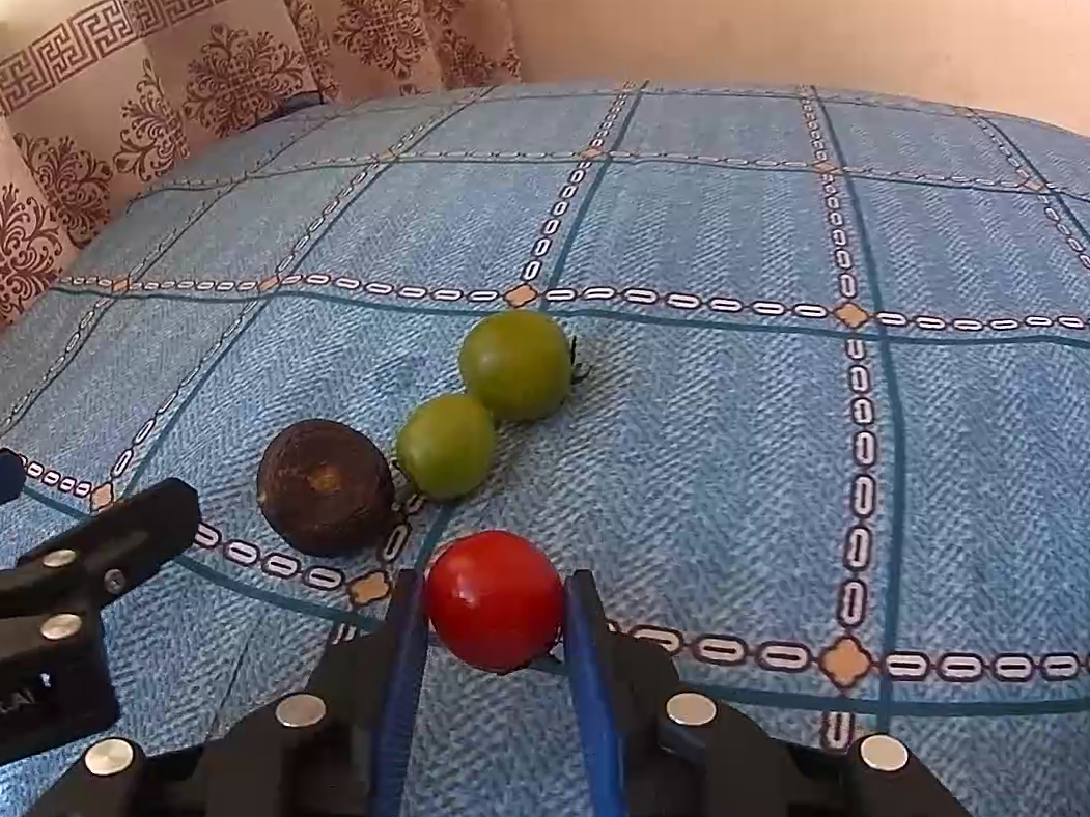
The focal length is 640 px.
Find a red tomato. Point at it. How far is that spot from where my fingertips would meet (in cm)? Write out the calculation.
Where the fingertips would meet: at (494, 609), depth ≈ 12.9 cm
Red tomato: at (494, 597), depth ≈ 11.7 cm
Forward = object depth − fingertip depth = 11.7 − 12.9 = -1.2 cm
Right of the fingertips ≈ 0.0 cm
Down from the fingertips ≈ -0.6 cm
Straight-line distance = √(forward² + right² + down²) = √((-1.2)² + 0.0² + (-0.6)²) = 1.3 cm
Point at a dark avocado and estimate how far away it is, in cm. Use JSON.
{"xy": [327, 484], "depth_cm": 17.5}
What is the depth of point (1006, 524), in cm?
13.5
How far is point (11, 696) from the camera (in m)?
0.074
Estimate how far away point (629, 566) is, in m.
0.161
